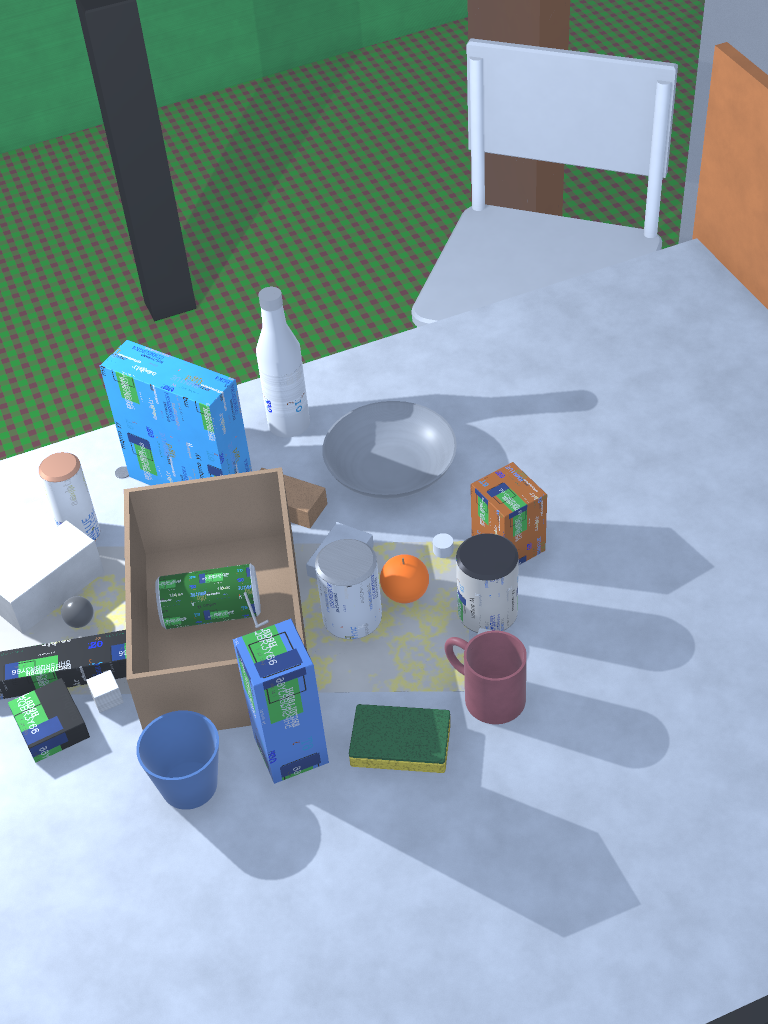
Q: Estimate the distance from the camera to the spot at 251,561. Give it in m. Answer in a sentence.
A: The camera is separated from the spot at 251,561 by 1.86 metres.
Q: Of the can at 68,492 and the spot at 187,899, which lies nearer to the camera? Answer in a sentence.
A: Between the can at 68,492 and the spot at 187,899, the one more in the foreground is the spot at 187,899.
Q: What distance is the box at 511,510 from the camera at (m)? Answer in a sentence.
A: The range from the camera to the box at 511,510 is 1.76 metres.
Q: Could you check if the bowl at 389,449 is closer to the camera than 1 metre?
A: No.
Q: Measured from the camera, is the spot at 150,480 farther than the spot at 82,137?
A: No.
Q: From the camera's point of view, which is nearer: the spot at 138,744 or the spot at 482,464? Answer in a sentence.
A: Looking at the spot at 138,744 and the spot at 482,464, what sits nearer the lens is the spot at 138,744.
Q: What is the distance between the camera and the spot at 417,240 (m)? Answer in a sentence.
A: The camera sees the spot at 417,240 at a depth of 3.84 metres.
